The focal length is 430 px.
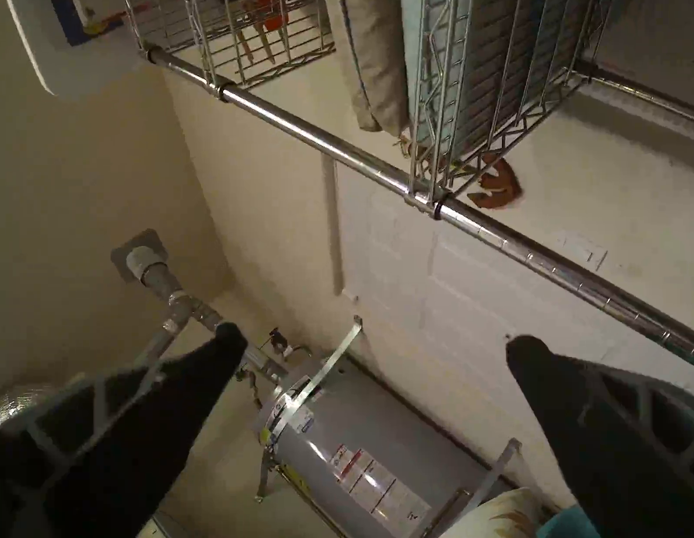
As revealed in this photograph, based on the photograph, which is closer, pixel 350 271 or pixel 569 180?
pixel 569 180

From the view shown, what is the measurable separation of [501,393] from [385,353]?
65.1cm

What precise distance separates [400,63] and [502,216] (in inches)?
28.18

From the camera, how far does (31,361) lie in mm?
2375

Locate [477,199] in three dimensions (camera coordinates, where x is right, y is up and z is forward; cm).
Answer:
(33.4, 17.6, 106.2)

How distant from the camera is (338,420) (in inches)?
79.40

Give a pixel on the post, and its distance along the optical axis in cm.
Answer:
[512, 233], 38.9 cm

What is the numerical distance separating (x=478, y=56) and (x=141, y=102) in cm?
215.6

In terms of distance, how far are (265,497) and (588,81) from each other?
2.52 m

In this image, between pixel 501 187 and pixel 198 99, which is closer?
pixel 501 187

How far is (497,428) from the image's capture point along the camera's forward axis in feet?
5.85

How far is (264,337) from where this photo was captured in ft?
9.85

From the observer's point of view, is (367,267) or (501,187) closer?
(501,187)

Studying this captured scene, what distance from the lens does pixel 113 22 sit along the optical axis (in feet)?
2.32

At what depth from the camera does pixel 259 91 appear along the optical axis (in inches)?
59.45

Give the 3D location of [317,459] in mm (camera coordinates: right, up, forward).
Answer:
(-139, -881, 1981)

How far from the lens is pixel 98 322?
260.1 centimetres

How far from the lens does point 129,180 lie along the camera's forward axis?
2.27 m
